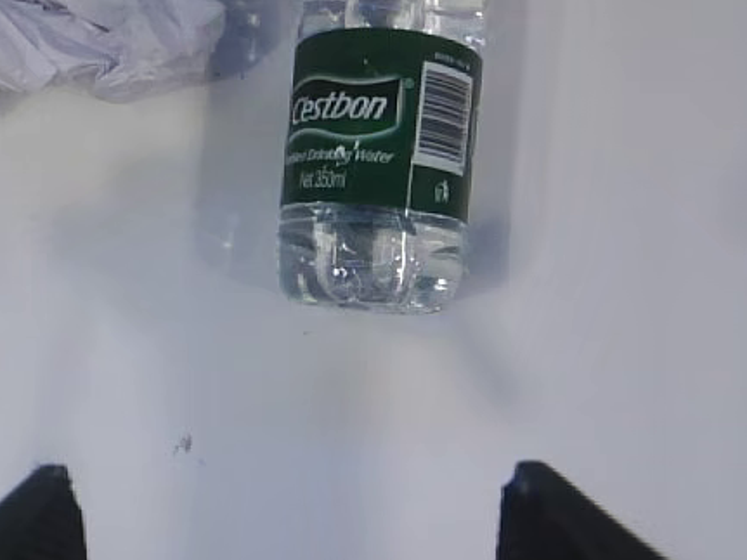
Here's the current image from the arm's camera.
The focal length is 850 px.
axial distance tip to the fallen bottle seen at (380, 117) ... 15.6 cm
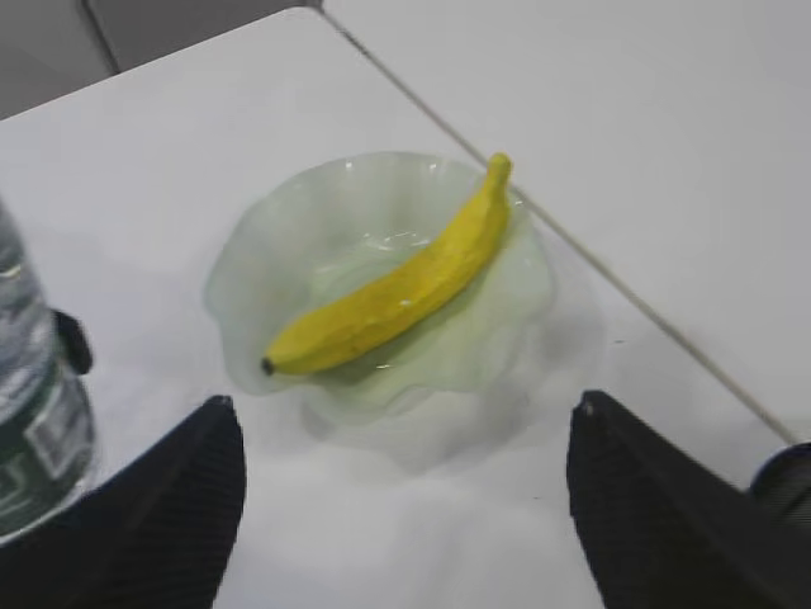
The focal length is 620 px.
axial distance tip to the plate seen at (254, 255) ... 31.7 cm
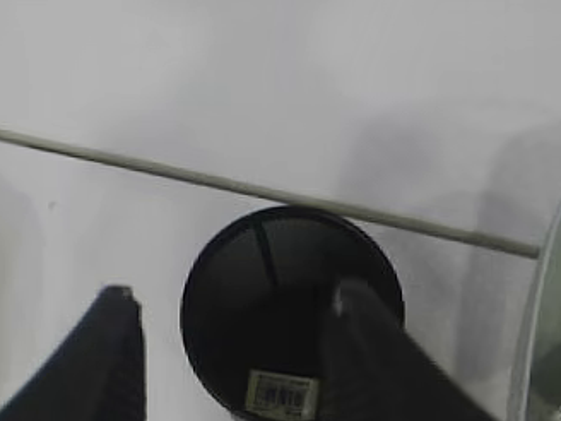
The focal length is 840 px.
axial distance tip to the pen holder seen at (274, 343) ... 22.1 cm
